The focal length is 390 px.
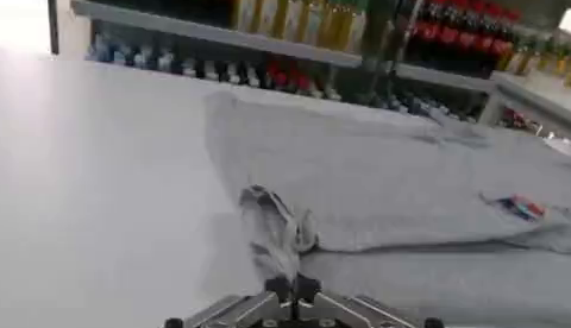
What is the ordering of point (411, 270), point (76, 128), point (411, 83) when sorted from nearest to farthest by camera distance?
1. point (411, 270)
2. point (76, 128)
3. point (411, 83)

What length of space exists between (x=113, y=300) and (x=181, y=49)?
51.21 inches

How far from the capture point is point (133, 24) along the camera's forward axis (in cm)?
113.1

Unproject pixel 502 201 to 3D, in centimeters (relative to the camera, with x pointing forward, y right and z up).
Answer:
(39.0, 21.2, -3.7)

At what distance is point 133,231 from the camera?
23.9 cm

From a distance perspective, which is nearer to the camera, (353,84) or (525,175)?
(525,175)

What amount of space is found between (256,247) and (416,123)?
419 millimetres

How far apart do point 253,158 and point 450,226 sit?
0.17m

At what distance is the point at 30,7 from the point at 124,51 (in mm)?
699

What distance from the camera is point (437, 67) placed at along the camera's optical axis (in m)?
1.39

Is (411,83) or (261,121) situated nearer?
(261,121)

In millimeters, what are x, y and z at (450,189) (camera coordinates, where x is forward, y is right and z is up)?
(390, 161, -26)

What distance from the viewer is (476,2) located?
54.67 inches

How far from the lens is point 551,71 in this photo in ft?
4.88

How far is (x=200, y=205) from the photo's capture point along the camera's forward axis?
11.01 inches

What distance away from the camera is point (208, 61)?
138.2cm

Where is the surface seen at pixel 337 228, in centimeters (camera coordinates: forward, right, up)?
(27.8, 3.6, -4.6)

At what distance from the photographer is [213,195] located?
294 millimetres

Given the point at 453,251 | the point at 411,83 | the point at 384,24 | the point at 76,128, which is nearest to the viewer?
the point at 453,251

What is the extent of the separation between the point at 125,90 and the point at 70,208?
224mm

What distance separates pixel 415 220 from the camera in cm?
31.7

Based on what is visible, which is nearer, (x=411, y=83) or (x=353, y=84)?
(x=353, y=84)

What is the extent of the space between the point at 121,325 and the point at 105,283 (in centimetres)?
2.9
